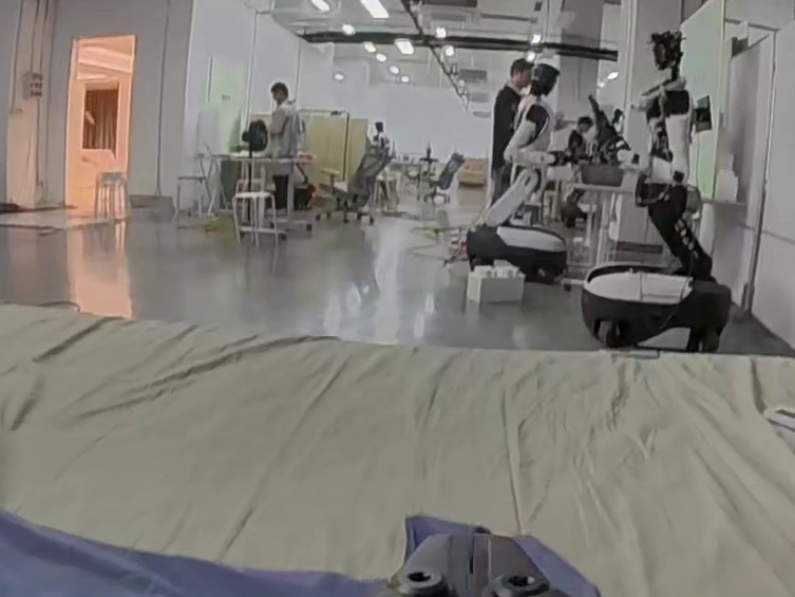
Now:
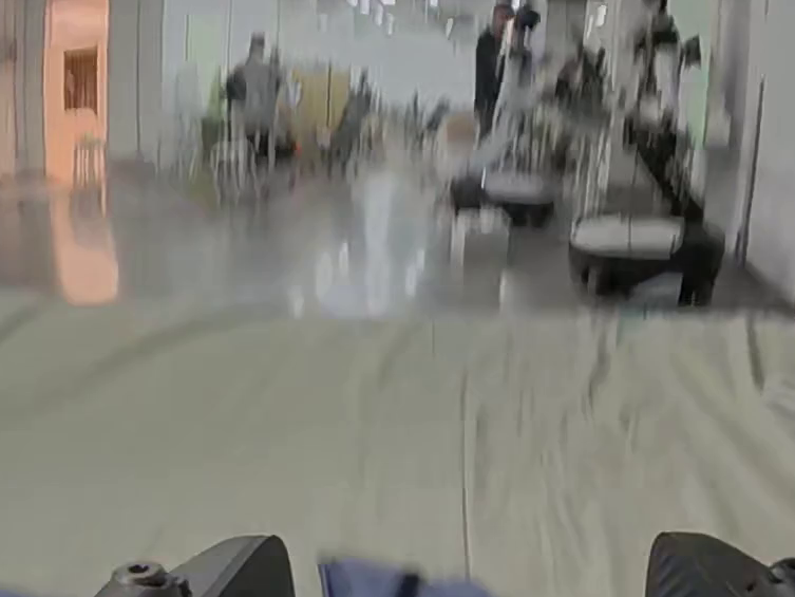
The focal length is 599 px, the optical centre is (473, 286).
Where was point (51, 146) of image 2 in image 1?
[71, 178]
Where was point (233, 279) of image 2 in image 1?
[249, 315]
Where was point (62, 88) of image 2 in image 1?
[83, 123]
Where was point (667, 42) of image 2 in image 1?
[679, 103]
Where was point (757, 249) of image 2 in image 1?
[762, 302]
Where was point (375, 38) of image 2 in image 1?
[390, 93]
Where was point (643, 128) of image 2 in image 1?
[655, 185]
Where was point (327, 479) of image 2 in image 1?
[394, 470]
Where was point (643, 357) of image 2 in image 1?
[658, 386]
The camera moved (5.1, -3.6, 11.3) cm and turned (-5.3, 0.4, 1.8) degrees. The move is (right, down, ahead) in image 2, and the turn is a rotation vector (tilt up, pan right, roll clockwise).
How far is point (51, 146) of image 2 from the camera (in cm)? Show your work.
Same point in image 1: (71, 178)
Lens distortion: too large to triangulate
Depth by eye ~ 618.4 cm
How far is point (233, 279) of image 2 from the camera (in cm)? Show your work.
Same point in image 1: (249, 315)
Lens distortion: too large to triangulate
Depth by eye ~ 300.6 cm
